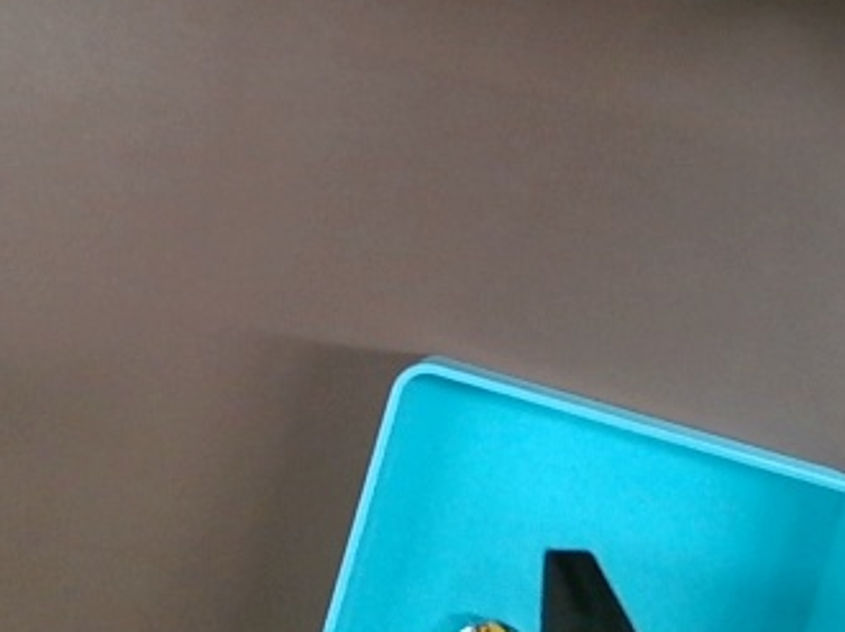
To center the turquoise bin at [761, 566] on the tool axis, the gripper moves 0.227 m right and 0.152 m down.
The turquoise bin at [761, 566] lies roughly 0.411 m from the fingertips.
